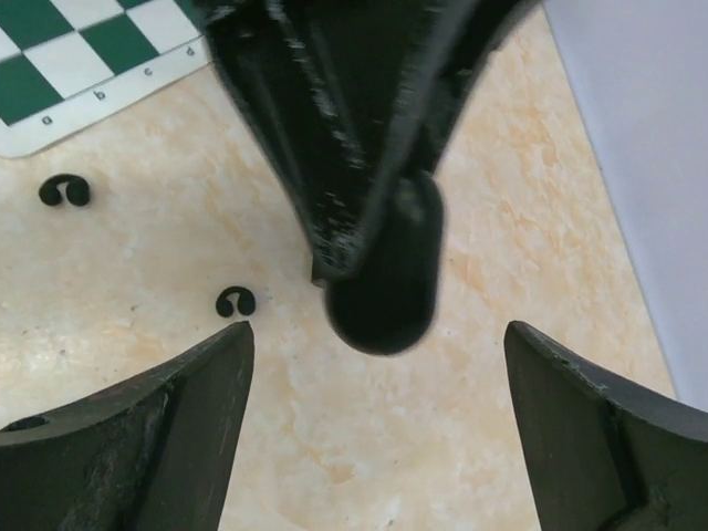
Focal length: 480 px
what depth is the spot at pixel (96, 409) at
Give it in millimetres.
84 millimetres
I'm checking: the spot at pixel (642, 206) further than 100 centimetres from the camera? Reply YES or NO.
NO
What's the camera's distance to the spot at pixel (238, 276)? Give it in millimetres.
351 millimetres
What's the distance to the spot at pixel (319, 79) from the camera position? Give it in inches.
5.0 inches
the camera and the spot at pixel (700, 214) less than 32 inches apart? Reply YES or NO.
YES
